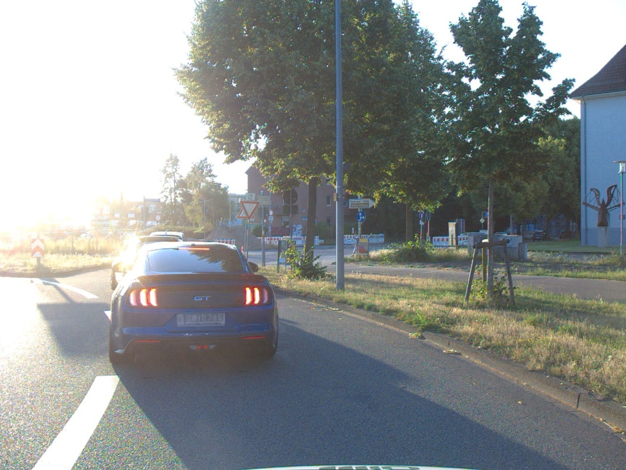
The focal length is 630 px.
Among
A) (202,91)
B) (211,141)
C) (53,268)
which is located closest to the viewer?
(202,91)

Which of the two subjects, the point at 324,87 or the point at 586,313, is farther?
the point at 324,87

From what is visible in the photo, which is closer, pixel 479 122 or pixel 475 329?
pixel 475 329

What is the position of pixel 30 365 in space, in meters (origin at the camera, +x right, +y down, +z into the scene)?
(-3.20, 1.40, 7.28)

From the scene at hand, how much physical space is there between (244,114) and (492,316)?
11635 millimetres

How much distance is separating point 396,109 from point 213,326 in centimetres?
1416

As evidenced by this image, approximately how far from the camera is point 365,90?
61.1 feet

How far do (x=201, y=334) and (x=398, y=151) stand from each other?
12.6 m

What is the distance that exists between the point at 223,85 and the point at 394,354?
1305 cm

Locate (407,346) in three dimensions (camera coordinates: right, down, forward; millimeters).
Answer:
(1270, 1429, 8458)

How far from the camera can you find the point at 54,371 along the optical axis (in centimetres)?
704

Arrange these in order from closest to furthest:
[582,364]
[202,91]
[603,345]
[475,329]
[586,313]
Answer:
[582,364], [603,345], [475,329], [586,313], [202,91]

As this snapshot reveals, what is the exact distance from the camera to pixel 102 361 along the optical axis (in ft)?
24.4

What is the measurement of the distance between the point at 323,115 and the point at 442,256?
49.6 ft

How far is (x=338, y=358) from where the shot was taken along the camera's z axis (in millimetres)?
7620

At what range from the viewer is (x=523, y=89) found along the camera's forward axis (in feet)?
36.5

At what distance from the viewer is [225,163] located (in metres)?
22.0

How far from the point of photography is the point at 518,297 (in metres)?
12.0

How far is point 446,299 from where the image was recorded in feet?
41.3

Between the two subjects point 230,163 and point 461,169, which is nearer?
point 461,169

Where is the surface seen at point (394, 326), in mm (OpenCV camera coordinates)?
(1358, 1447, 10472)

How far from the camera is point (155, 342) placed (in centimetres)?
651

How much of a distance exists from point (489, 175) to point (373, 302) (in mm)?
3149
